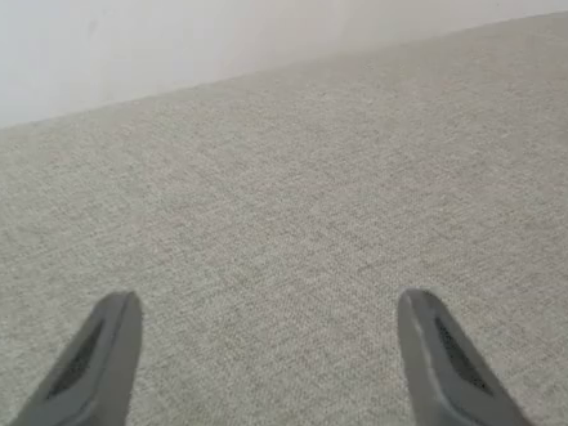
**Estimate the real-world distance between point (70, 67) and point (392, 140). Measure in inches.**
10.5 inches

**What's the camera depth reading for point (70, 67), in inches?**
17.5 inches

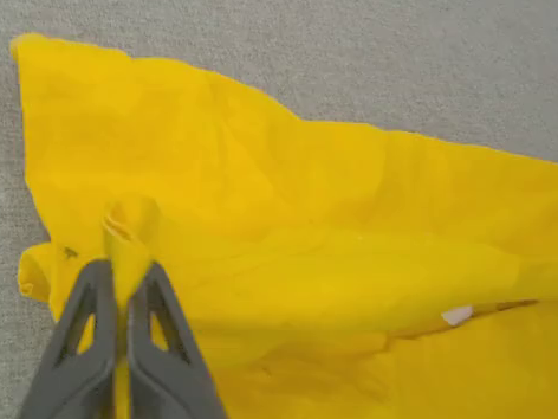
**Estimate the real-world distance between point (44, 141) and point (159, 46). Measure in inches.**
3.5 inches

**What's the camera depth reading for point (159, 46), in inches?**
9.9 inches

